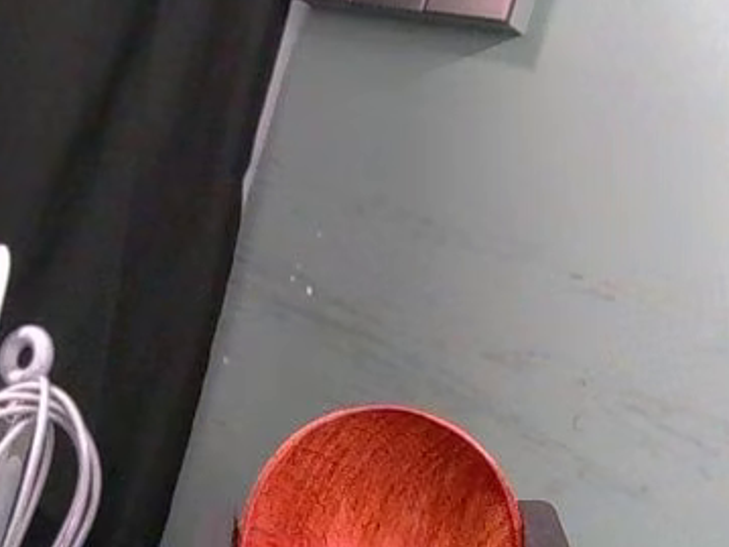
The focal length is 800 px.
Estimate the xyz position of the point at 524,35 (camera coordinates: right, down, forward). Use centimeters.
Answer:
(14.2, -21.1, 70.9)

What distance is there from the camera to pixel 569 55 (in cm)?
68.6

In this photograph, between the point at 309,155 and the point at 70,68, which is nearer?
the point at 70,68

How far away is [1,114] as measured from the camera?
0.734 metres

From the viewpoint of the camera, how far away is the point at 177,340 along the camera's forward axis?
2.849 ft

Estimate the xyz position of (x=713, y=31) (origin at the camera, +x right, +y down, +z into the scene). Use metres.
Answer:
(0.269, -0.187, 0.621)

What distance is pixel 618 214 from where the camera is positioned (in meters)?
0.657

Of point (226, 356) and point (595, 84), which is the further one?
point (226, 356)

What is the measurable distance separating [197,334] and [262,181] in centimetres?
18.2

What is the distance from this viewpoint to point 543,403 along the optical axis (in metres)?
0.686

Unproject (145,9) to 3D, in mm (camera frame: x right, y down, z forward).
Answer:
(-220, -265, 780)

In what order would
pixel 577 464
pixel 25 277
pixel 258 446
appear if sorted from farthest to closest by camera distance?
pixel 258 446 > pixel 25 277 > pixel 577 464

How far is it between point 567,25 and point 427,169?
0.586 feet

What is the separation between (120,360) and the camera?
2.863 ft

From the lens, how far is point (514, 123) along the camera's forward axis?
0.712 m

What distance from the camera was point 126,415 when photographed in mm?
879

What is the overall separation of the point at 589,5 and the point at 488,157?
154 millimetres

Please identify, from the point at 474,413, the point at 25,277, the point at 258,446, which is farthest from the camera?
the point at 258,446

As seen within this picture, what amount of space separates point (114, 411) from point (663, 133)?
2.051 feet

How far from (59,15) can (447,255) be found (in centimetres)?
43.2

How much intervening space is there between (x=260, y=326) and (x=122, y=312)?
151mm

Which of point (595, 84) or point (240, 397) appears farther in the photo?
point (240, 397)

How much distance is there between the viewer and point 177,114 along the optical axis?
82.1cm
